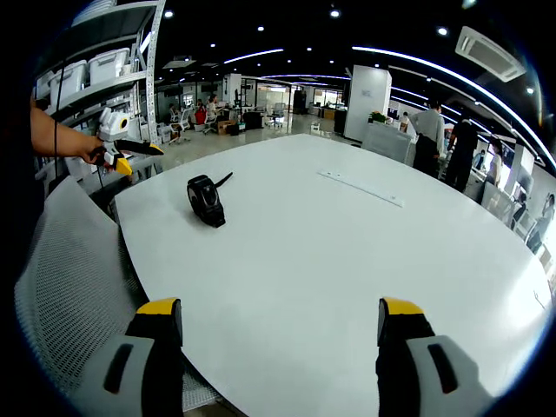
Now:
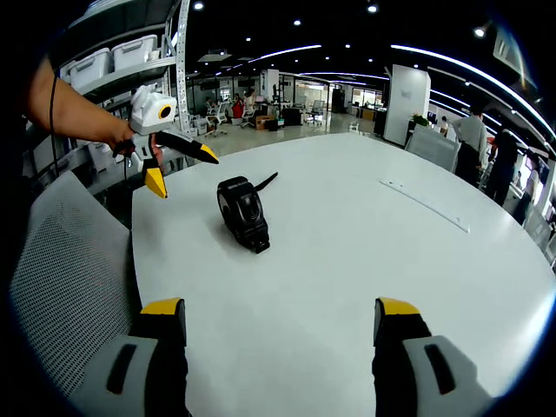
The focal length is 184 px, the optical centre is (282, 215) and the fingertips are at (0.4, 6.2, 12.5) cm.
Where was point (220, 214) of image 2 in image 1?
[189, 202]
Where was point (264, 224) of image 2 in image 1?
[220, 207]
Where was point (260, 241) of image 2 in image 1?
[218, 219]
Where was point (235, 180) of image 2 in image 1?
[199, 177]
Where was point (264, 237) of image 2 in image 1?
[221, 215]
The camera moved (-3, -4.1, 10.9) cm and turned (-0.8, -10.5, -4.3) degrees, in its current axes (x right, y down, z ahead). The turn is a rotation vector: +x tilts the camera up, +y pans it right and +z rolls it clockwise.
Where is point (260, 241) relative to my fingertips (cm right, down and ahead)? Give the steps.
Match in image 1: (218, 219)
Lens distortion: small
Without the rotation = (218, 219) rotated by (0.8, 10.5, 4.3) degrees = (254, 213)
Parallax in y = 213 - 241 = -28 px
Pixels from centre = 213 - 215 = -2 px
Depth = (focal length · move down - pixels from centre · move ahead) / parallax = (184 · (-4.1) - (-2) · 10.9) / (-28) = (-754.4 - (-21.8)) / (-28) = -732.6 / (-28) = 26.2 cm
Right of the camera = (x - centre x) · depth / focal length = (260 - 282) · 26.2 / 184 = -3.1 cm
Down from the camera = (y - centre y) · depth / focal length = (241 - 215) · 26.2 / 184 = 3.7 cm
From the fingertips = (right, down, depth) - fingertips = (-3.1, 3.7, 26.2) - (0.4, 6.2, 12.5) = (-3.5, -2.5, 13.7) cm
Would closing now pinch that exact spot? no
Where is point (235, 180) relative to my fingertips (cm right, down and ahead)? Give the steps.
Match in image 1: (199, 177)
Lens distortion: small
Without the rotation = (199, 177) rotated by (0.8, 10.5, 4.3) degrees = (240, 172)
Parallax in y = 172 - 180 = -8 px, too small to triangulate
Depth ≈ 25.7 cm
Right of the camera ≈ -6.7 cm
Down from the camera ≈ -5.1 cm
From the fingertips = (right, down, depth) - fingertips = (-6.7, -5.1, 25.7) - (0.4, 6.2, 12.5) = (-7.1, -11.3, 13.2) cm
Would closing now pinch that exact spot? no
